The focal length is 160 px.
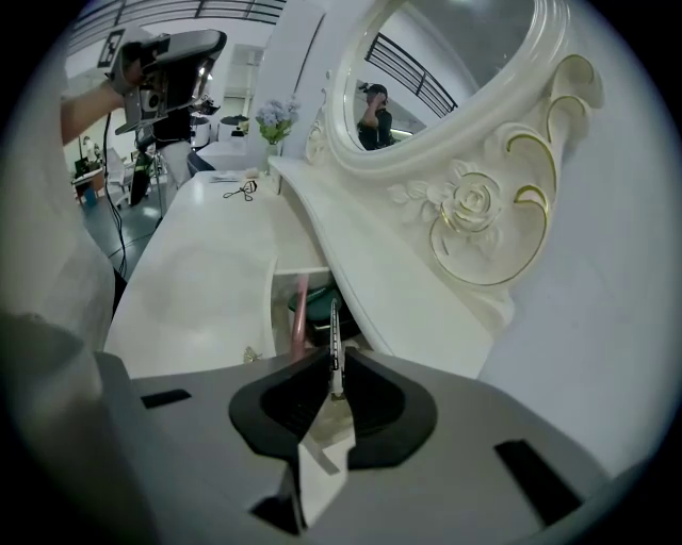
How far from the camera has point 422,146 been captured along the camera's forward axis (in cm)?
16.9

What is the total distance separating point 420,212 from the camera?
0.674 feet

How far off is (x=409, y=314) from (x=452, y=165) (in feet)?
0.60

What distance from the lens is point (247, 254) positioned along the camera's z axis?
0.808 ft

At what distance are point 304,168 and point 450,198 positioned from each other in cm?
41.5

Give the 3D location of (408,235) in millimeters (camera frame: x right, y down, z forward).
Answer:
(98, -51, 228)

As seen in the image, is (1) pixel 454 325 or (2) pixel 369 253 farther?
(2) pixel 369 253

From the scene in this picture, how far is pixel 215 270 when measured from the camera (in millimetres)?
205

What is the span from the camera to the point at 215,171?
0.48 m

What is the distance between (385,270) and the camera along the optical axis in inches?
7.00

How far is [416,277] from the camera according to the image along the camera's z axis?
0.602 ft

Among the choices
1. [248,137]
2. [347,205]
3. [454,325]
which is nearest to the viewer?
[454,325]

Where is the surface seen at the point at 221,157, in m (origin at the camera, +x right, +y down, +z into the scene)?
(-0.814, -0.755, 0.790)

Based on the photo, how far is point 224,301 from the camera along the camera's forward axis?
0.18m

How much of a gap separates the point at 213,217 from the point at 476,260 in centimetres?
46.8

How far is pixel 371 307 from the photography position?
0.14 meters

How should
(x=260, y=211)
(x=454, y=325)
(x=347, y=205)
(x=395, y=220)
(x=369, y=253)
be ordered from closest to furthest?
1. (x=454, y=325)
2. (x=369, y=253)
3. (x=395, y=220)
4. (x=347, y=205)
5. (x=260, y=211)

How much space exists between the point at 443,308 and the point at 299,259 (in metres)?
0.23

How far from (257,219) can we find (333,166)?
0.23 m

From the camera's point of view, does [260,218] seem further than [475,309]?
Yes

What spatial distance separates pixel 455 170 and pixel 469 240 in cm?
8.5

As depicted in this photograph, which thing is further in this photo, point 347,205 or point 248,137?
point 248,137

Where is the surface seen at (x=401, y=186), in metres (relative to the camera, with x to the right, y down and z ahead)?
(0.089, -0.128, 0.225)

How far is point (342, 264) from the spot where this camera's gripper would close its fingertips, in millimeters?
84

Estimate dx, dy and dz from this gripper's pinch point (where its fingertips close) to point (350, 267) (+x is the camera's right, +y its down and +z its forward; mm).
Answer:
(14, -55, 60)

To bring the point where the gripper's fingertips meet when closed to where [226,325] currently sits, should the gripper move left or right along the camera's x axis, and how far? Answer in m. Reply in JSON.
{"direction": "left", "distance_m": 0.129}
